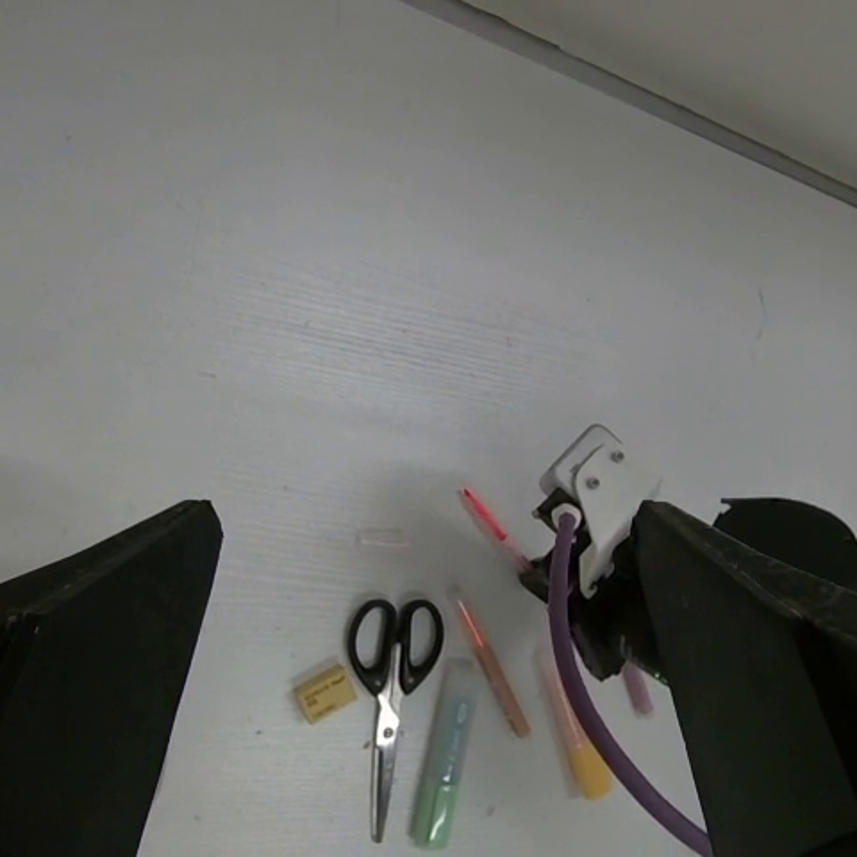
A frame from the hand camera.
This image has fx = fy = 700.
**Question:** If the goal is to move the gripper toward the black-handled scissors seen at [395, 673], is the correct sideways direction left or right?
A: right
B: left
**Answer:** B

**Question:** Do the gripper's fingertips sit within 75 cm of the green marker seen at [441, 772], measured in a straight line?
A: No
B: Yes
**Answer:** B

